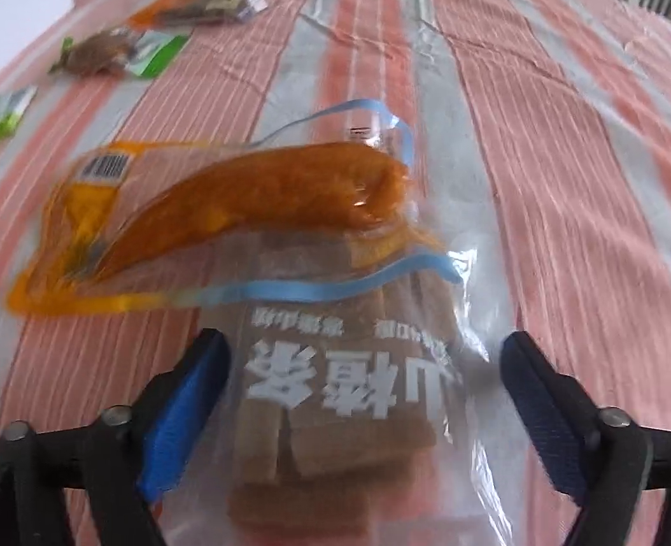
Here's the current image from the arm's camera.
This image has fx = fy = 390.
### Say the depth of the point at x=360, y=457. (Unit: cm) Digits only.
9

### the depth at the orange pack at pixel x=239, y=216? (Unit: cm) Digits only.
11

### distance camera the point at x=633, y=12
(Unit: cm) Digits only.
30

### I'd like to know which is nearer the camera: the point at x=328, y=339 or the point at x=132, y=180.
point at x=328, y=339

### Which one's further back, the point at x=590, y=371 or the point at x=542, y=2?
point at x=542, y=2

